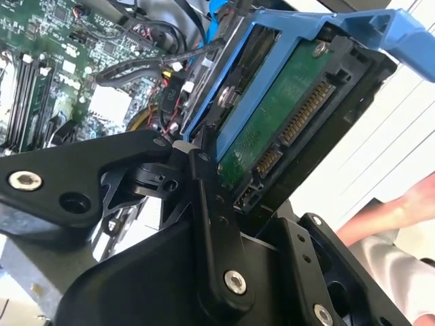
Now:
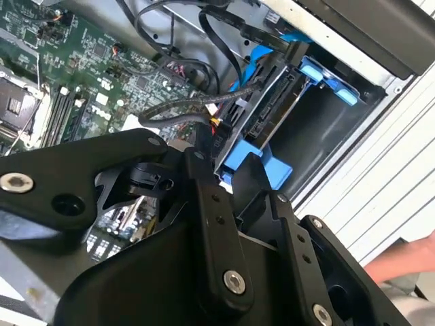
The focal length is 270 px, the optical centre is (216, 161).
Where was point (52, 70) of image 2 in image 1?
[12, 37]
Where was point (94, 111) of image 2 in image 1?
[62, 80]
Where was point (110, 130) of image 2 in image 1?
[81, 100]
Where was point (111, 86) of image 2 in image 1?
[77, 53]
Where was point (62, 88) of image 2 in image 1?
[25, 56]
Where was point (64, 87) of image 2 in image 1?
[27, 55]
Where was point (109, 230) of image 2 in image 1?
hidden
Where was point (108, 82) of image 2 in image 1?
[73, 48]
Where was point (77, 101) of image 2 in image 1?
[42, 69]
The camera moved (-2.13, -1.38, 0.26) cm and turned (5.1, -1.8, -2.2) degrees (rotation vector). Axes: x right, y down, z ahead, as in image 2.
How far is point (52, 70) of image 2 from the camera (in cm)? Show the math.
Match in image 1: (12, 37)
Lens distortion: small
With the camera's turn undone = (12, 37) rotated by (-5.1, 1.8, 2.2) degrees = (36, 60)
Shift in x = 36 - 52 = -16 px
Pixels from centre = 36 - 216 = -180 px
Depth = (focal length × move right - pixels from centre × move ahead) / shift = (270 × (-2.13) - (-180) × 0.26) / (-16) = (-575.1 - (-46.8)) / (-16) = -528.3 / (-16) = 33.0 cm
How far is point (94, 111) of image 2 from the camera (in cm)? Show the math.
Match in image 1: (62, 80)
Lens distortion: small
With the camera's turn undone = (62, 80) rotated by (-5.1, 1.8, 2.2) degrees = (79, 101)
Shift in x = 79 - 94 = -15 px
Pixels from centre = 79 - 216 = -137 px
Depth = (focal length × move right - pixels from centre × move ahead) / shift = (270 × (-2.13) - (-137) × 0.26) / (-15) = (-575.1 - (-35.62)) / (-15) = -539.48 / (-15) = 36.0 cm
